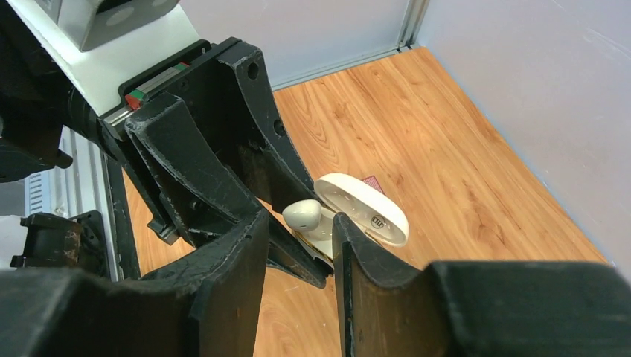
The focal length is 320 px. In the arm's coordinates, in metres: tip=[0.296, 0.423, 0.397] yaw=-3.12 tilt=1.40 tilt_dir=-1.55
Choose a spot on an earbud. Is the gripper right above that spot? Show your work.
Earbud: at (300, 213)
Where the gripper would land: (299, 217)
Gap right in the image ≈ 0.000 m
Gap up in the image ≈ 0.002 m
Image right, in the arm's axes = (cos(yaw), sin(yaw)) = (cos(-3.12), sin(-3.12)) = (-1.000, -0.022)
Image up, in the arm's axes = (-sin(yaw), cos(yaw)) = (0.022, -1.000)
Move = gap right × image right + gap up × image up = 0.000 × (-1.000, -0.022) + 0.002 × (0.022, -1.000) = (0.000, -0.002) m
Target = tip + move = (0.296, 0.423) + (0.000, -0.002) = (0.296, 0.421) m
Distance to move = √(0.000² + (-0.002)²) = 0.002 m
Lined up (within 0.02 m)? 0.002 < 0.02, so yes
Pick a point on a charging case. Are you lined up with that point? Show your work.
Charging case: at (349, 197)
Where the gripper would land: (299, 217)
Gap right in the image ≈ 0.023 m
Gap up in the image ≈ 0.009 m
Image right, in the arm's axes = (cos(yaw), sin(yaw)) = (cos(-3.12), sin(-3.12)) = (-1.000, -0.022)
Image up, in the arm's axes = (-sin(yaw), cos(yaw)) = (0.022, -1.000)
Move = gap right × image right + gap up × image up = 0.023 × (-1.000, -0.022) + 0.009 × (0.022, -1.000) = (-0.023, -0.010) m
Target = tip + move = (0.296, 0.423) + (-0.023, -0.010) = (0.273, 0.413) m
Distance to move = √((-0.023)² + (-0.010)²) = 0.025 m
Lined up (within 0.02 m)? 0.025 ≥ 0.02, so no
